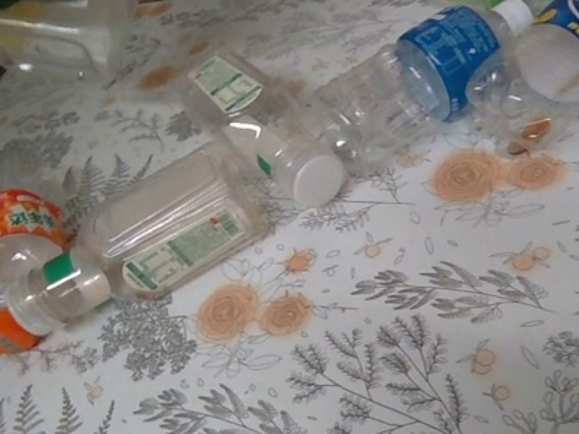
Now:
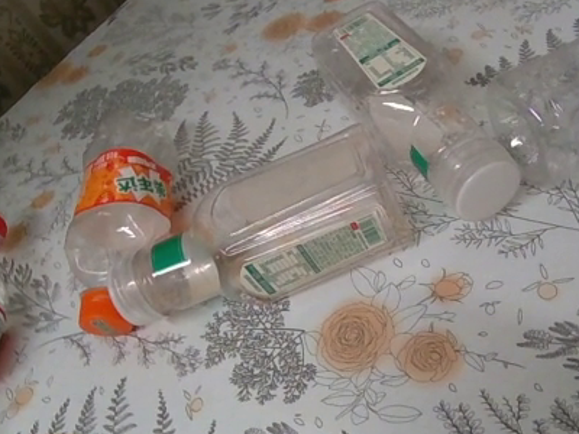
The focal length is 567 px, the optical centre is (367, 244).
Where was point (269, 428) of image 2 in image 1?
[160, 396]
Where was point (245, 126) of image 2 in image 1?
[126, 164]
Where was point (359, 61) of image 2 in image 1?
[210, 94]
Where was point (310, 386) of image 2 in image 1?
[192, 357]
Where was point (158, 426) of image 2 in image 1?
[63, 416]
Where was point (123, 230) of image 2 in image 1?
[17, 257]
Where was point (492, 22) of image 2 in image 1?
[327, 56]
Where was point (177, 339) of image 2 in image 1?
[76, 344]
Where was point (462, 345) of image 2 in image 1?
[310, 301]
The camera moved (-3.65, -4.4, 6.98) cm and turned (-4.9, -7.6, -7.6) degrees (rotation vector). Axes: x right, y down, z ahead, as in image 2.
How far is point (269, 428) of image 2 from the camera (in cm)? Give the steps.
Match in image 1: (160, 396)
Lens distortion: small
Corrected for the turn = (160, 396) rotated by (4.9, 7.6, 7.6) degrees = (230, 318)
Disparity in y = 318 − 428 = -110 px
Pixels from centre = 318 − 244 = 74 px
Depth = (focal length × move down − pixels from centre × move ahead) / disparity = (567 × (-4.4) − 74 × 6.98) / (-110) = (-2494.8 − 516.52) / (-110) = -3011.32 / (-110) = 27.4 cm
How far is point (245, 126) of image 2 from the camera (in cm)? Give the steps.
Match in image 1: (126, 164)
Lens distortion: small
Corrected for the turn = (126, 164) rotated by (4.9, 7.6, 7.6) degrees = (222, 93)
Disparity in y = 93 − 126 = -33 px
Pixels from centre = 93 − 244 = -151 px
Depth = (focal length × move down − pixels from centre × move ahead) / disparity = (567 × (-4.4) − (-151) × 6.98) / (-33) = (-2494.8 − (-1053.98)) / (-33) = -1440.82 / (-33) = 43.7 cm
